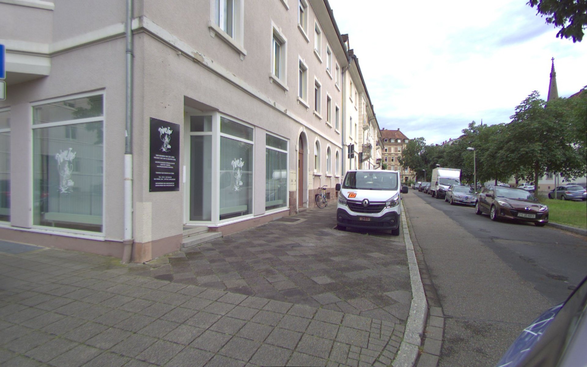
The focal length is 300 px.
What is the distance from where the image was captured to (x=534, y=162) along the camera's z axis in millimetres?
24447

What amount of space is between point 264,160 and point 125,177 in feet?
16.5

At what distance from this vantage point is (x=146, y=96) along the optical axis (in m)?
5.18

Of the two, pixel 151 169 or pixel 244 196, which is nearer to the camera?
pixel 151 169

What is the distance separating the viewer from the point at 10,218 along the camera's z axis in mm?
6841

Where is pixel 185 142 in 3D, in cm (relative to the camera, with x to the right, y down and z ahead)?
(-252, -87, 735)

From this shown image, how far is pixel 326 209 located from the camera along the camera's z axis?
47.3 ft

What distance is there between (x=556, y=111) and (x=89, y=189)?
2795 centimetres

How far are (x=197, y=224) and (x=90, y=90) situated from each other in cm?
346

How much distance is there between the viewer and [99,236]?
18.5 feet

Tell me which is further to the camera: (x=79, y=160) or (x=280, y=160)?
(x=280, y=160)

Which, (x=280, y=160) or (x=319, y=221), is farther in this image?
(x=280, y=160)

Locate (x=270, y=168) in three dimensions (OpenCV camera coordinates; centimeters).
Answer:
(-72, -42, 1113)

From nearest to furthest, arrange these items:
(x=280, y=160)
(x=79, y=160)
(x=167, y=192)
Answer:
1. (x=167, y=192)
2. (x=79, y=160)
3. (x=280, y=160)

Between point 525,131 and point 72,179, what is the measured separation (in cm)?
2686

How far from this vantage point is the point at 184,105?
692 centimetres

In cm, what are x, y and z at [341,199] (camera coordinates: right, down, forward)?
(152, 55, 884)

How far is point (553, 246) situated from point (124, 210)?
9223 mm

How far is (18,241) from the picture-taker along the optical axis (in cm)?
672

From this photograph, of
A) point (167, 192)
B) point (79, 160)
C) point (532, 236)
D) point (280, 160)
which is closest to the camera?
point (167, 192)

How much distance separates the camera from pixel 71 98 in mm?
6007

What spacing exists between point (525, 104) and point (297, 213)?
2098 cm

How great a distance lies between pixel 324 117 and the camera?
17.6 m
